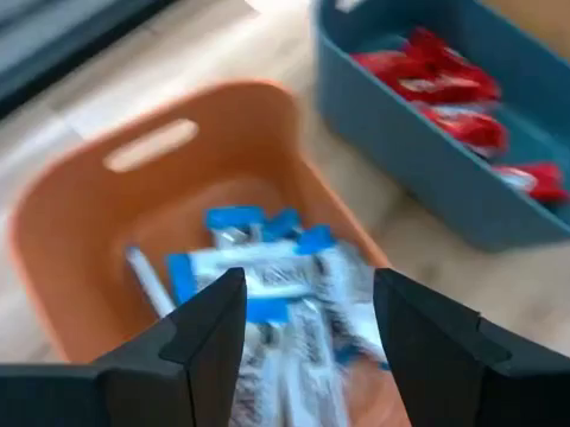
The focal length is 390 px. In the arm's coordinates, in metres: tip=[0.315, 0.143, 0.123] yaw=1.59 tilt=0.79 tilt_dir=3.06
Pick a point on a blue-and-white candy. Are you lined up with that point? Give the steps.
Blue-and-white candy: at (263, 267)
Spot straight below the gripper: (277, 333)
Offset right in the image ≈ -0.008 m
Offset up in the image ≈ 0.033 m
Image right, in the arm's axes = (cos(yaw), sin(yaw)) = (cos(1.59), sin(1.59)) = (-0.019, 1.000)
Image up, in the arm's axes = (-sin(yaw), cos(yaw)) = (-1.000, -0.019)
Move = offset right × image right + offset up × image up = -0.008 × (-0.019, 1.000) + 0.033 × (-1.000, -0.019) = (-0.033, -0.009) m
New position = tip + move = (0.315, 0.143) + (-0.033, -0.009) = (0.282, 0.134) m
Distance to move = √((-0.033)² + (-0.009)²) = 0.034 m
Lined up (within 0.02 m)? 0.034 ≥ 0.02, so no
